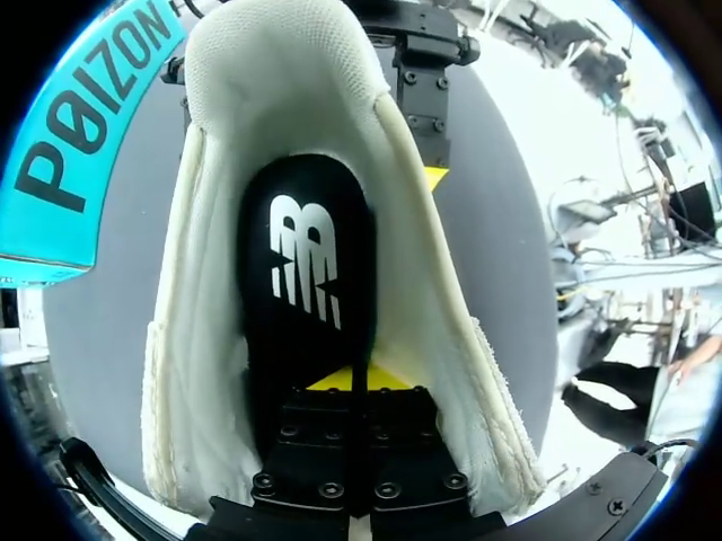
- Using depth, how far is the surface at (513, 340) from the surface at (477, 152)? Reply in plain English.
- They're about 14.2 cm apart.
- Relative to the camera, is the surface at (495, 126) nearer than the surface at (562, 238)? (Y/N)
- Y
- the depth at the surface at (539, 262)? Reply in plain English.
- The depth is 14.7 cm.
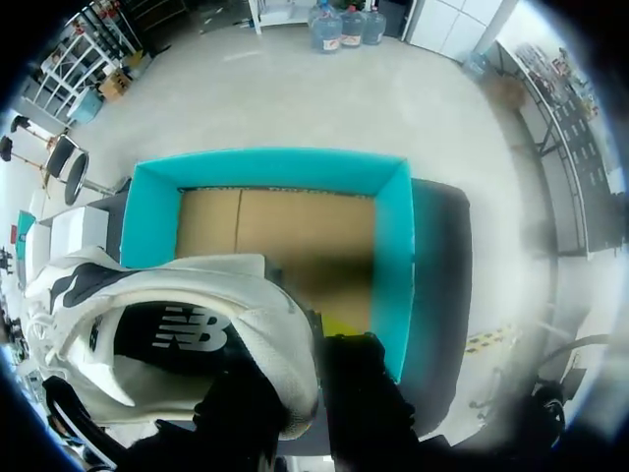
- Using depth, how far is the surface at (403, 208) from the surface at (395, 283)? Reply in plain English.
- They're about 9.8 cm apart.
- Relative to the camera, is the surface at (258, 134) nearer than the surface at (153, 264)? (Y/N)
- N
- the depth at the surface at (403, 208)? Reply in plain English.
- The depth is 23.8 cm.
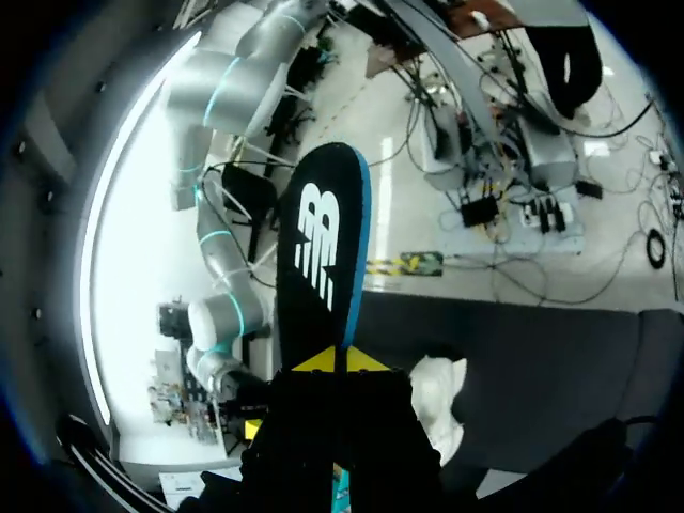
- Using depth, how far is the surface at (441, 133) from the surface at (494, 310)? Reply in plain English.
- They're about 93.8 cm apart.
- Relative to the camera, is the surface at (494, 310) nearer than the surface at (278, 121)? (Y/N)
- Y
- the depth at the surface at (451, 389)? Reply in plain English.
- The depth is 33.0 cm.
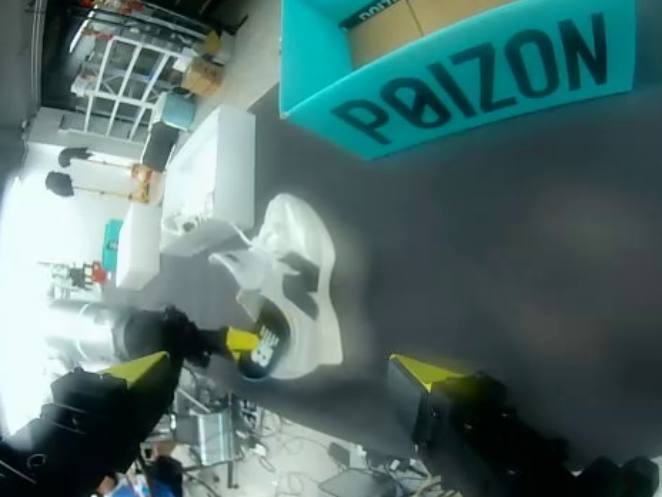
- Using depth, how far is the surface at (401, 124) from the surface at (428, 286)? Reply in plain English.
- They're about 19.0 cm apart.
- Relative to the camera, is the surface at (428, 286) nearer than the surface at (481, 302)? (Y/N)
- N
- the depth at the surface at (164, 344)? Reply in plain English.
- The depth is 33.0 cm.
